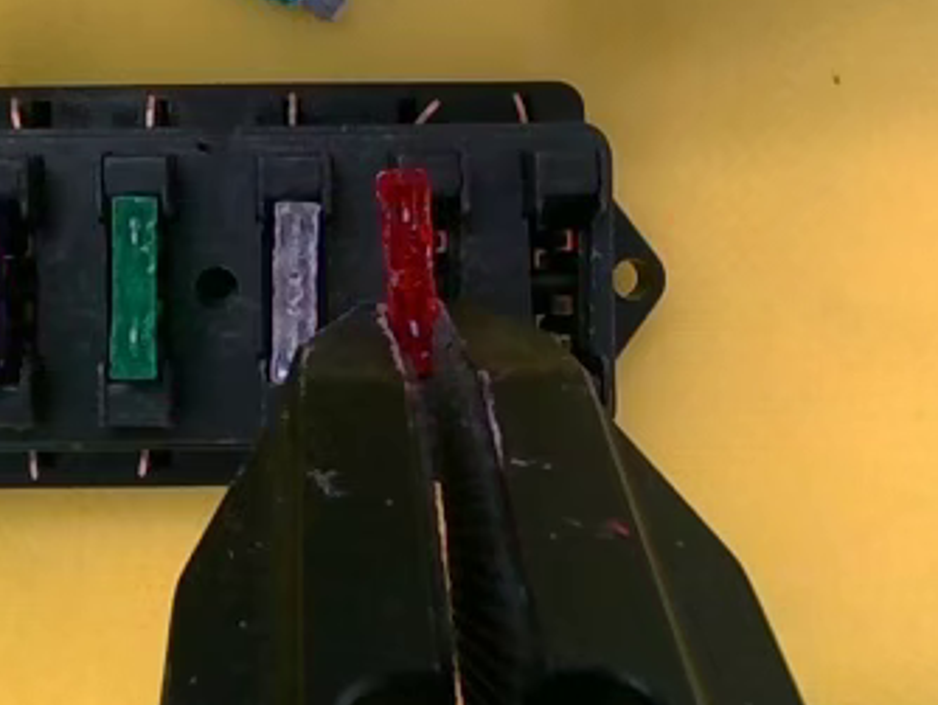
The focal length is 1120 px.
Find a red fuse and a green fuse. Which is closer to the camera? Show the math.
Red fuse: pixel (417, 290), depth ≈ 9.7 cm
Green fuse: pixel (130, 212), depth ≈ 13.2 cm
Depths: 9.7 < 13.2
Closer to the camera: red fuse
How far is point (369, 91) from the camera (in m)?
0.144
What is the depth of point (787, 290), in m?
0.157
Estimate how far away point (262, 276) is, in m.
0.135
